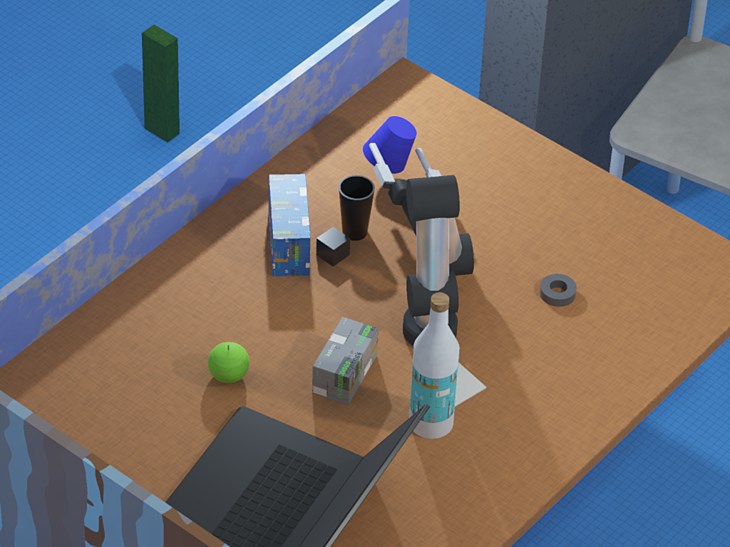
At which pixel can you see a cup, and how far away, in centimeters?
(356,205), 506.7 centimeters

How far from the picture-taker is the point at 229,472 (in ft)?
15.497

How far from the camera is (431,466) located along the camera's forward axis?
4.764 meters

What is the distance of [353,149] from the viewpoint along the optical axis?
531.6 centimetres

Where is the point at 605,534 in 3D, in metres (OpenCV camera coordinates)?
(0.495, 0.538, 5.818)

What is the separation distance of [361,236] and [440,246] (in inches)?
12.97

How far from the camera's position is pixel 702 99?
6090 mm

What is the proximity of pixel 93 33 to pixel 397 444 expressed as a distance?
2.609 meters

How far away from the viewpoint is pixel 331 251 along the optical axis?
506.7cm

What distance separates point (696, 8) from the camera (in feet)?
20.213

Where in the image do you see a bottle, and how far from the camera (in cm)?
[435,372], 469.0 cm

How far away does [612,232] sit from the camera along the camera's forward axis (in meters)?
5.179

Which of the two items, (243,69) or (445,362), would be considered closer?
(445,362)

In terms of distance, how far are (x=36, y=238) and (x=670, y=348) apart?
1909mm

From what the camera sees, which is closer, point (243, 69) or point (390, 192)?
point (390, 192)

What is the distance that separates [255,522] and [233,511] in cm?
4.3

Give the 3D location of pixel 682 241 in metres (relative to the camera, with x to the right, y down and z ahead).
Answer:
(0.581, -0.059, 5.169)

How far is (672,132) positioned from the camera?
601.2cm

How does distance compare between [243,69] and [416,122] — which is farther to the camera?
[243,69]
